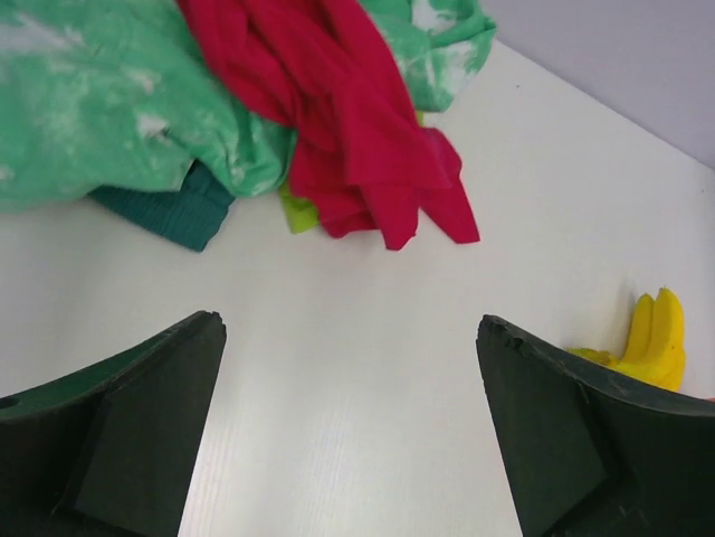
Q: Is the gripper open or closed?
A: It is open.
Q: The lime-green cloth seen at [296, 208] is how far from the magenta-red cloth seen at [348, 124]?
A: about 130 millimetres
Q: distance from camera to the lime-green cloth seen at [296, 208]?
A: about 431 millimetres
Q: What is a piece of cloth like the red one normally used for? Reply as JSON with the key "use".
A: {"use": "wiping or covering things"}
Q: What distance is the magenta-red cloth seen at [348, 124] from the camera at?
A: about 323 millimetres
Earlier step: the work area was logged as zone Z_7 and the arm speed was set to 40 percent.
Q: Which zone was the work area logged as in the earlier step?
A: Zone Z_7
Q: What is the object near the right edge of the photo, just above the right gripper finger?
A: It looks like a small bunch of bananas.
